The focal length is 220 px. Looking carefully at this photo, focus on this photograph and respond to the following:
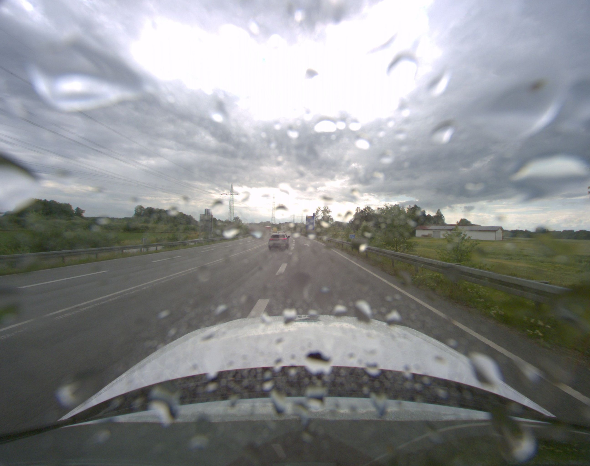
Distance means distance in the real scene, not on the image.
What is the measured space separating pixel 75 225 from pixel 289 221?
78486mm

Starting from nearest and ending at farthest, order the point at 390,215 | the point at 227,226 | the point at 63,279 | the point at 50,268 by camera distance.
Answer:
the point at 63,279, the point at 50,268, the point at 390,215, the point at 227,226

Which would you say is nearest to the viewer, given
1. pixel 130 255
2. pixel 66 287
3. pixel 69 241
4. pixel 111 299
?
pixel 111 299

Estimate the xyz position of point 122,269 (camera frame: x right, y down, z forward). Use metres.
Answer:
(-8.36, 1.74, 10.43)

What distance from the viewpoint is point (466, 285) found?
529 cm

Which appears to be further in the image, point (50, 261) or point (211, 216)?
point (211, 216)

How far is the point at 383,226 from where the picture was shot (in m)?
25.9

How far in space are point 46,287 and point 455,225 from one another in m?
18.2

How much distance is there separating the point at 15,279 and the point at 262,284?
9.48 meters

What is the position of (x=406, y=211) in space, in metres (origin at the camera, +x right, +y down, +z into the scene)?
(12.44, -2.31, 25.49)

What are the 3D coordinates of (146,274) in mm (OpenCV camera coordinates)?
(-6021, 1685, 8731)

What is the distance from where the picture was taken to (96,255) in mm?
14244

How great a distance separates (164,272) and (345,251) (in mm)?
12049

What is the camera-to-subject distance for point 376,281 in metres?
6.71

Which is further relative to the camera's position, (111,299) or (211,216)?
(211,216)

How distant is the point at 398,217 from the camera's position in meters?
26.0

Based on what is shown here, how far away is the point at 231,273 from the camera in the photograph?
27.9 ft

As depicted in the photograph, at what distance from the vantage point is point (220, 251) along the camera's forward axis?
1851 cm

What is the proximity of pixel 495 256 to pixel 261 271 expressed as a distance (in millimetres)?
50148

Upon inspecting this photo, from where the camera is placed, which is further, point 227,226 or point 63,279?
point 227,226

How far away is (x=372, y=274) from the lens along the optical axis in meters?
7.91

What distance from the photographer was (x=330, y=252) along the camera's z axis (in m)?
16.3

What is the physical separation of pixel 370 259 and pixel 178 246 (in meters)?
21.8
